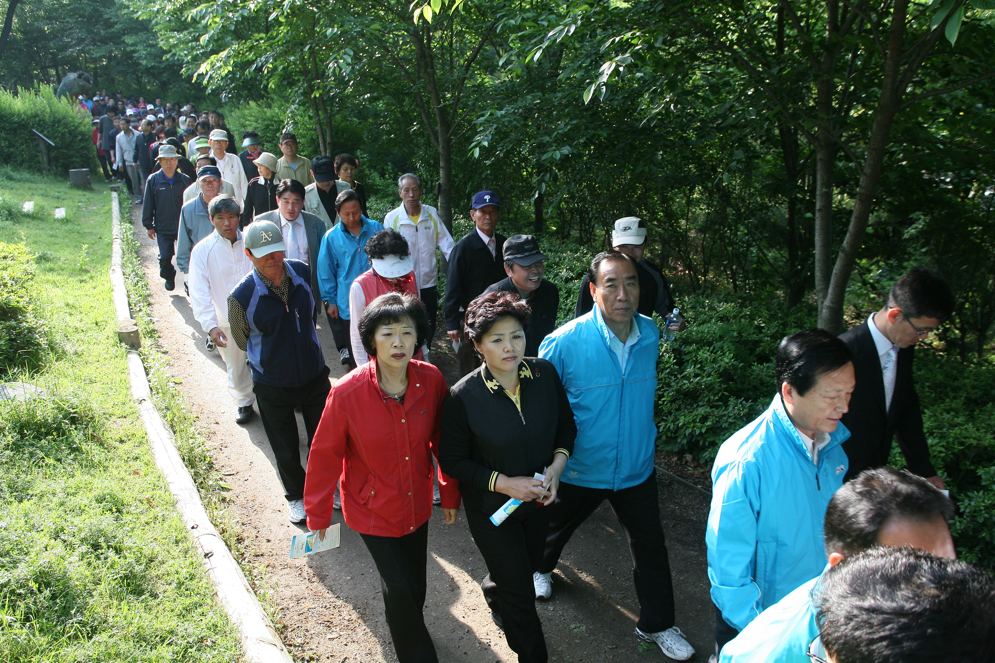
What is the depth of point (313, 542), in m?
3.436
